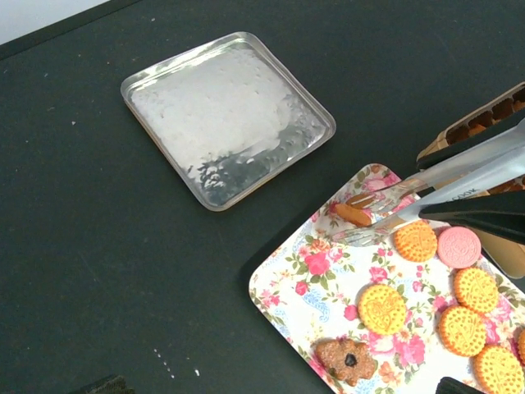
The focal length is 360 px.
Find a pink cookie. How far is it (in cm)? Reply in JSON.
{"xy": [458, 240], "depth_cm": 38.2}
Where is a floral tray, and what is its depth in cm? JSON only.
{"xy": [308, 281], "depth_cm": 35.2}
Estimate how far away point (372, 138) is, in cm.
43.5
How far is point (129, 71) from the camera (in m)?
0.411
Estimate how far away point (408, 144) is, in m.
0.442
